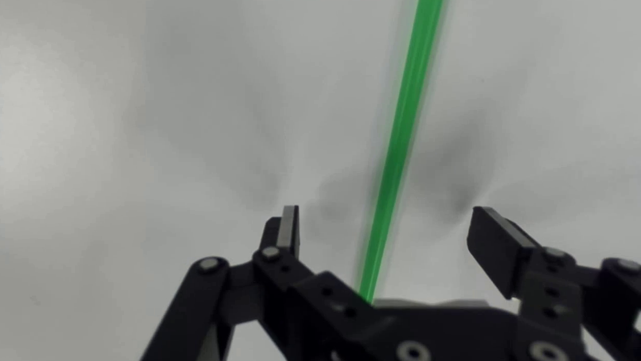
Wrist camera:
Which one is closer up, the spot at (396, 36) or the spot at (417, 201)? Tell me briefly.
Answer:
It's the spot at (396, 36).
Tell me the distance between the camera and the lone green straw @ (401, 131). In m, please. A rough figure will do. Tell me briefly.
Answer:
Estimated at 0.15 m.
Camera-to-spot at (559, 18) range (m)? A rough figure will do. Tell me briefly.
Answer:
Roughly 0.12 m from the viewpoint.
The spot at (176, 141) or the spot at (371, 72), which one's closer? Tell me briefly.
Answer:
The spot at (371, 72) is closer.
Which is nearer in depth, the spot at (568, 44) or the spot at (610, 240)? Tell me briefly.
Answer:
I'd say the spot at (568, 44).
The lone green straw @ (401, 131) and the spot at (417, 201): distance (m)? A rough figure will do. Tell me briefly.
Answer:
I'd say 0.04 m.
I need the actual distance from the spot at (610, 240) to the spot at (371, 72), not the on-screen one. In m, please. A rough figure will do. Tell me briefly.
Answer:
Just about 0.14 m.
